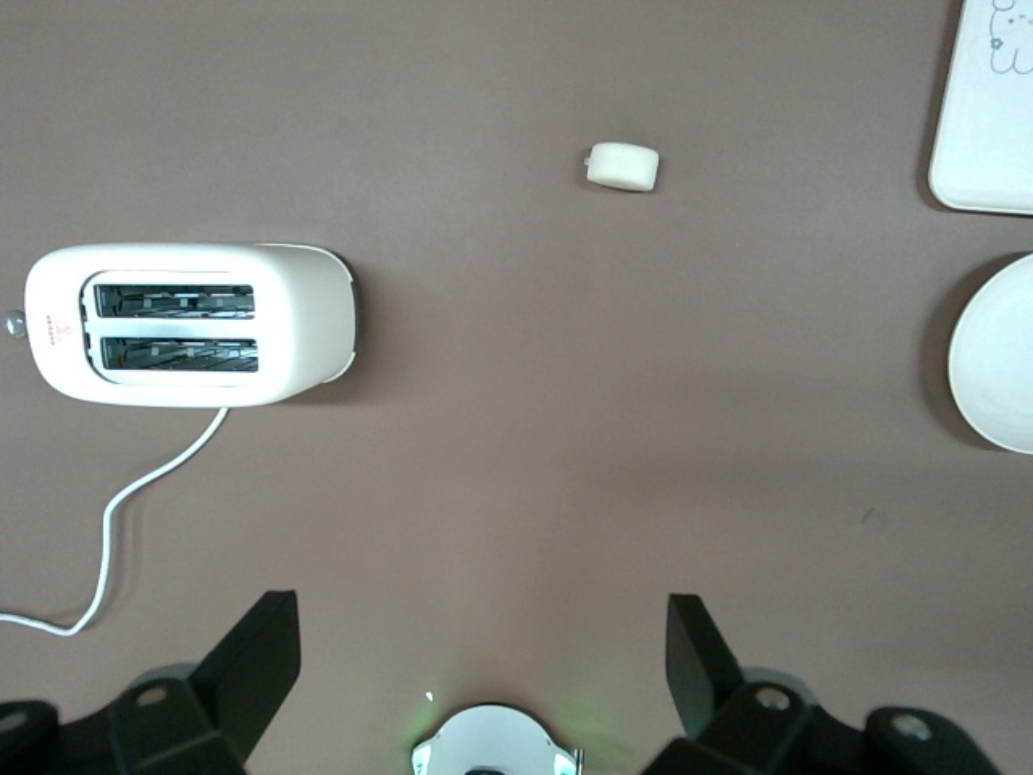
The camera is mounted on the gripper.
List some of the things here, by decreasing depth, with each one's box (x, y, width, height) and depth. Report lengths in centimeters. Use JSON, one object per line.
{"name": "white plate", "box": [949, 253, 84, 201], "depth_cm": 61.1}
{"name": "white tray", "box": [930, 0, 103, 215], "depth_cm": 57.5}
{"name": "white dome-shaped device", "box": [586, 142, 73, 50], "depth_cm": 56.3}
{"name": "white dome-shaped device", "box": [26, 244, 331, 163], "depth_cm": 49.7}

